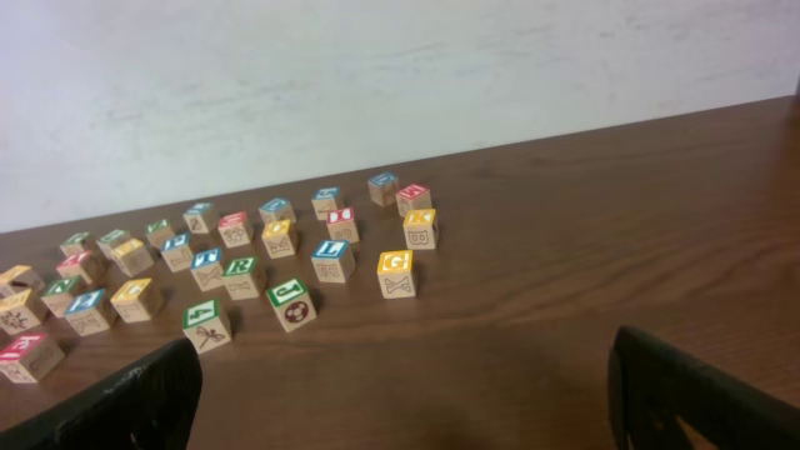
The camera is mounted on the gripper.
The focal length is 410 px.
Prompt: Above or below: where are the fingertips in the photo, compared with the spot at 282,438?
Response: In the photo, the fingertips are above the spot at 282,438.

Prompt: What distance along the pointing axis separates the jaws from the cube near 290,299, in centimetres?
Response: Around 21.1 centimetres forward.

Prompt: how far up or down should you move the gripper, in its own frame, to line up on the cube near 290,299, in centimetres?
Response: Shift 12.9 centimetres down.

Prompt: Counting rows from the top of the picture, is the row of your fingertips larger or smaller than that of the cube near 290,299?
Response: The row number is larger for the fingertips.

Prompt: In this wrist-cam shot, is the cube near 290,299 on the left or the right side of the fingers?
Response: Left, as far as I can tell.

